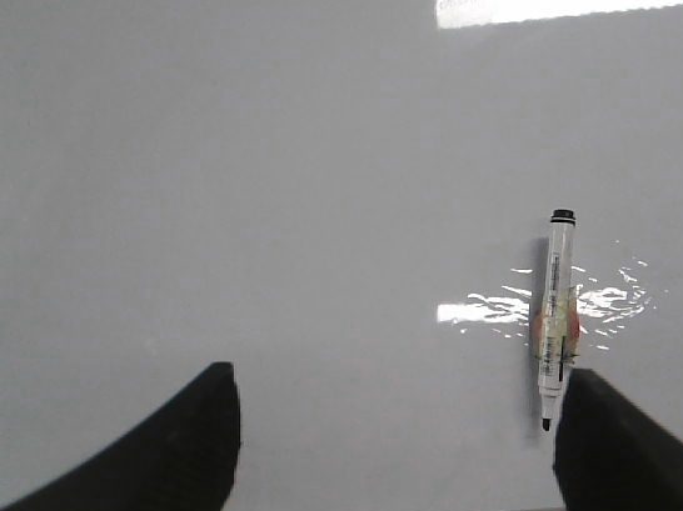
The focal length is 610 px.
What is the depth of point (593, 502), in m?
0.100
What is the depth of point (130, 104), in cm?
43.3
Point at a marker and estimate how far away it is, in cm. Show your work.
Location: (554, 351)
Edge pixels: (549, 426), (560, 209)
Size in the image = √((560 − 549)² + (426 − 209)²) = 217 px
Real size ≈ 13.7 cm
Distance = focal length × real size ÷ size in the image = 610 × 13.7 ÷ 217 = 38.5 cm
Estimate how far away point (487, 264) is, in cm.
41.4
